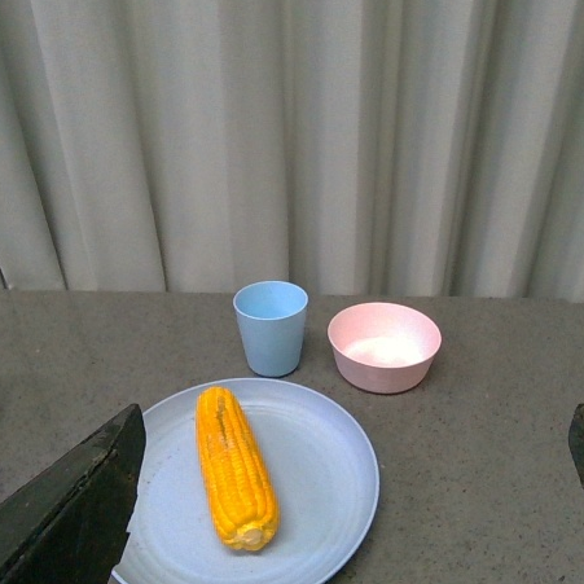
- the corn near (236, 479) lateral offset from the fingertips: 5.8 cm left
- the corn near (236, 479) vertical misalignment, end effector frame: 22.9 cm down
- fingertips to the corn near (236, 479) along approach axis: 18.2 cm
